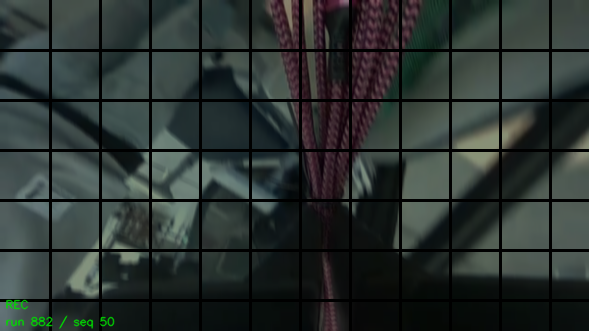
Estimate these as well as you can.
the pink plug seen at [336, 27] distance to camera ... 0.083 meters
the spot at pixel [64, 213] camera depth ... 0.669 meters
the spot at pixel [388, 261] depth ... 0.065 meters
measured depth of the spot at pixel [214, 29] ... 0.943 meters
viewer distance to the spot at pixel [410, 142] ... 0.257 meters
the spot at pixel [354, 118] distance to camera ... 0.088 meters
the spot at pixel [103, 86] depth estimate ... 0.702 meters
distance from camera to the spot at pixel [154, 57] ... 0.782 meters
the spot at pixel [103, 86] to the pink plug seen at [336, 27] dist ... 0.786 meters
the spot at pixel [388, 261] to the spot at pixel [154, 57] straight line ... 0.871 meters
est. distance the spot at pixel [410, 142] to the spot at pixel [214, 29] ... 0.875 meters
